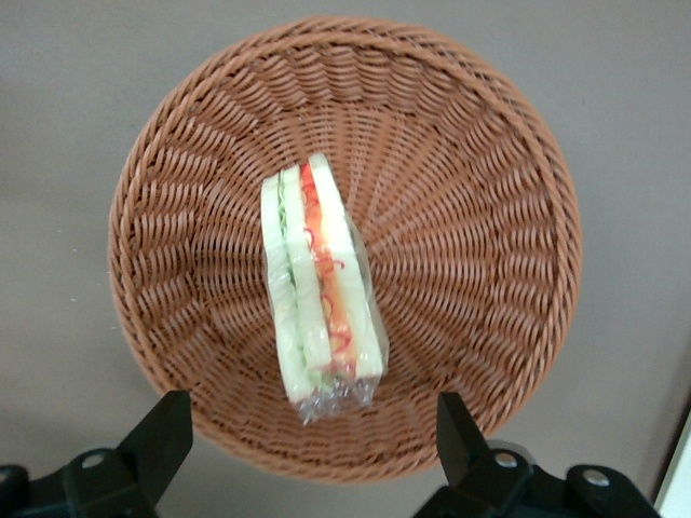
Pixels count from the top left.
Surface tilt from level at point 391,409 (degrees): 58
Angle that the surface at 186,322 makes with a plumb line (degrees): 29
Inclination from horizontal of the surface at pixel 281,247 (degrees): 46
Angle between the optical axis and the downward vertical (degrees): 9
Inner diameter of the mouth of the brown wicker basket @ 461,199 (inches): 10.7
